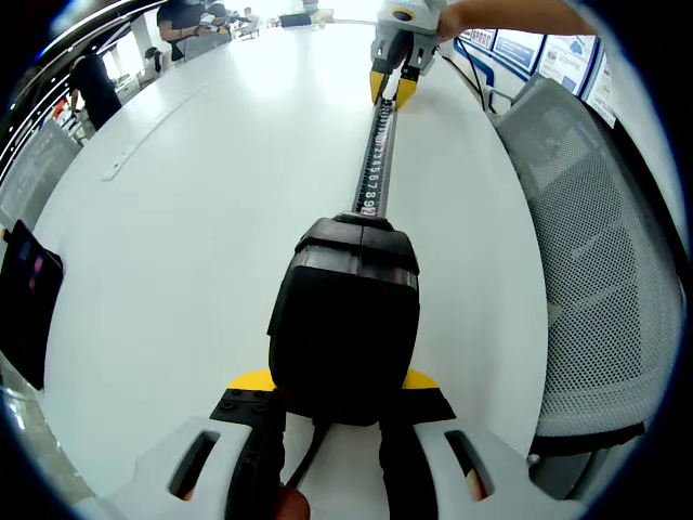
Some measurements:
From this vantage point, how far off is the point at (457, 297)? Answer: Roughly 15.8 cm.
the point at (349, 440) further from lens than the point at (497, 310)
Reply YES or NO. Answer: NO.
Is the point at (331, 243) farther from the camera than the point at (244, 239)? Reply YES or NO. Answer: NO.
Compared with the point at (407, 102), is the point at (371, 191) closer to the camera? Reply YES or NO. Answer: YES.
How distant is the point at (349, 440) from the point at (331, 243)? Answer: Roughly 12.1 cm.
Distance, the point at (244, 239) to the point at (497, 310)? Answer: Roughly 21.6 cm.
